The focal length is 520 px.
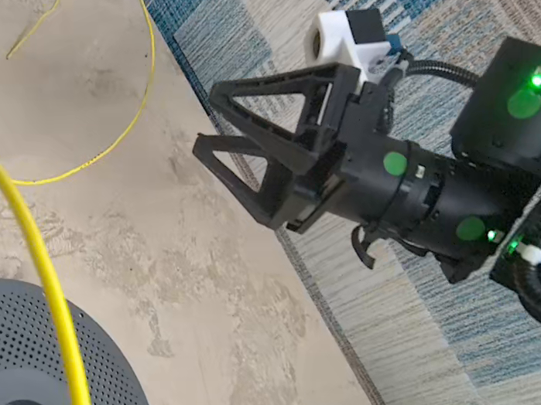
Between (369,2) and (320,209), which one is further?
(369,2)

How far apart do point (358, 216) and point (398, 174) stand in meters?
0.033

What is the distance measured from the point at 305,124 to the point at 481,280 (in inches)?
17.69

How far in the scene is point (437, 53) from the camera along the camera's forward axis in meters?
0.721

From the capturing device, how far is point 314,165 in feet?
1.144

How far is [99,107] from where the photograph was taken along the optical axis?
1.910ft

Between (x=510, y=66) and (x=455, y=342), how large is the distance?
449 millimetres

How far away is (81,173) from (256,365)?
272 mm

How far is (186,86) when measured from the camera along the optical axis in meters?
0.769

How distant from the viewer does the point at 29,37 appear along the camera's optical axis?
54.3 centimetres

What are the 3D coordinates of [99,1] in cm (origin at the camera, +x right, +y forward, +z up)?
(-22.8, 69.9, 25.2)

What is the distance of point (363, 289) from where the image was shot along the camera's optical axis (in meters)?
0.786

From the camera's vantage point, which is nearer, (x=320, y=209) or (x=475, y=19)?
(x=320, y=209)

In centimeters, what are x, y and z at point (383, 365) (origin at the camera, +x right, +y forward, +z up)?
(14.6, 78.9, -21.6)

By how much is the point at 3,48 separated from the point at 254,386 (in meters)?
0.421

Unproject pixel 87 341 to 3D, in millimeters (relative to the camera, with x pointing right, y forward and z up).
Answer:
(-119, 321, -85)

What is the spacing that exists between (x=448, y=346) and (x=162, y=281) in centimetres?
40.9

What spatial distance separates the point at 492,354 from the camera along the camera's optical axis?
0.736 m

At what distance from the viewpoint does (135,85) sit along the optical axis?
66.4 centimetres

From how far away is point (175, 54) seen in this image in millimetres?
866
